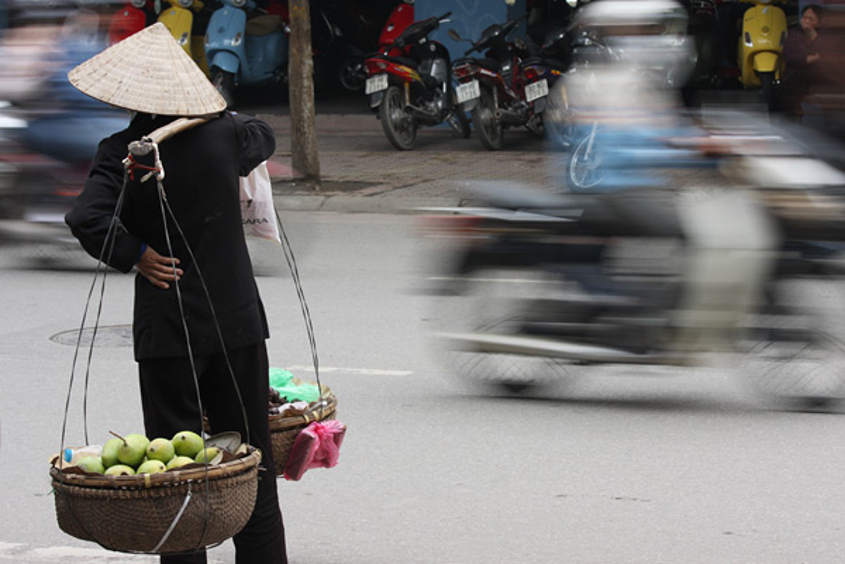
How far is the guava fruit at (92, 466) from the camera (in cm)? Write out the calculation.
Endpoints: (77, 465), (105, 467)
Actual size ≈ 7.0 cm
Apparent size = sqrt((105 - 77)^2 + (467 - 465)^2) = 28 px
Focal length ≈ 2880 px
Depth = focal length * actual size / apparent size = 2880 * 7.0 / 28 = 720.0 cm
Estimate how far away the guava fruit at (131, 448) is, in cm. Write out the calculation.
Endpoints: (137, 433), (127, 465)
Actual size ≈ 8.3 cm
Apparent size = sqrt((137 - 127)^2 + (465 - 433)^2) = 34 px
Depth = focal length * actual size / apparent size = 2880 * 8.3 / 34 = 703.1 cm
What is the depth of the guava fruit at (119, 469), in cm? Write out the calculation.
Endpoints: (104, 472), (135, 471)
Actual size ≈ 7.5 cm
Apparent size = sqrt((135 - 104)^2 + (472 - 471)^2) = 31 px
Depth = focal length * actual size / apparent size = 2880 * 7.5 / 31 = 696.8 cm
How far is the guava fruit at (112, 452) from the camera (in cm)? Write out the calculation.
Endpoints: (114, 437), (107, 467)
Actual size ≈ 7.9 cm
Apparent size = sqrt((114 - 107)^2 + (467 - 437)^2) = 31 px
Depth = focal length * actual size / apparent size = 2880 * 7.9 / 31 = 733.9 cm
